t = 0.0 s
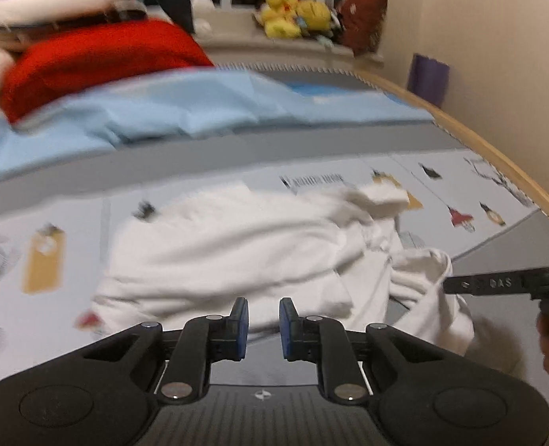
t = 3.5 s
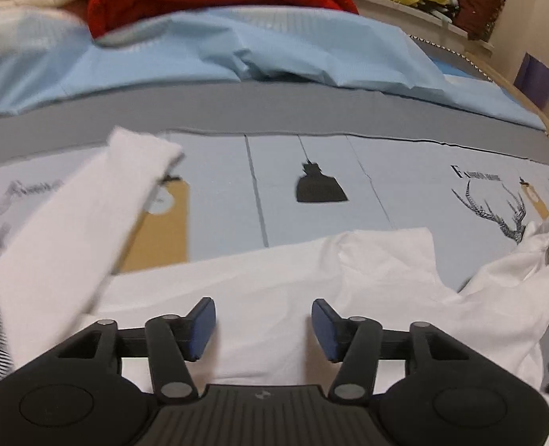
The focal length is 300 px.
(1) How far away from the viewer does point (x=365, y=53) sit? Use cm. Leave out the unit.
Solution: 47.4
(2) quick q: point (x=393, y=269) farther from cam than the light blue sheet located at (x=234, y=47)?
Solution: no
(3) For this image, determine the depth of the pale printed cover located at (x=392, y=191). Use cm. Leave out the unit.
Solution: 32.6
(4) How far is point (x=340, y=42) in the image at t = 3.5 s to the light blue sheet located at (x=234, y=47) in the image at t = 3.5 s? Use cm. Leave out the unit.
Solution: 19.8
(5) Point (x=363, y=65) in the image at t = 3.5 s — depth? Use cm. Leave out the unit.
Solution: 48.0
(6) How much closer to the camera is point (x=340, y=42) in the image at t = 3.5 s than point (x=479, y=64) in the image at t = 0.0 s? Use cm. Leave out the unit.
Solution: 49.9
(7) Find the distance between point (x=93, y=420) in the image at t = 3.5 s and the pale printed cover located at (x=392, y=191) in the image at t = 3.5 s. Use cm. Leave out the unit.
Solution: 34.3
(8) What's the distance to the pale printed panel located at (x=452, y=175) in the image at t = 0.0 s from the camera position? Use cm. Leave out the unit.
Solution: 63.9
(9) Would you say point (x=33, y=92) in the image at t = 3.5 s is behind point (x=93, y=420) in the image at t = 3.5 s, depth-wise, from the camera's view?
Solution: yes
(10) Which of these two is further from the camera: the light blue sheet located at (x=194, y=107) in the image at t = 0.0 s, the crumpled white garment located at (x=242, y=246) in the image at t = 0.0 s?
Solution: light blue sheet
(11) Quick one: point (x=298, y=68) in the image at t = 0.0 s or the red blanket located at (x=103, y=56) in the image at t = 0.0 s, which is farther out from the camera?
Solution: point (x=298, y=68) in the image at t = 0.0 s
